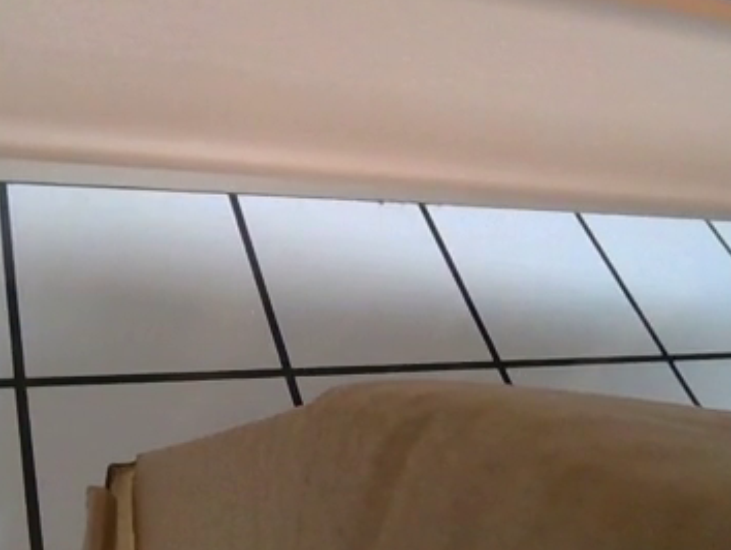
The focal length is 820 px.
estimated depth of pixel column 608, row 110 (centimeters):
46.4
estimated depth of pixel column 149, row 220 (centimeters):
33.9
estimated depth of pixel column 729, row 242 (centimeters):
50.8
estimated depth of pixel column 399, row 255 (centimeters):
38.5
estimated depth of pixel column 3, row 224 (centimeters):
30.6
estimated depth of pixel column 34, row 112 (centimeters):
34.1
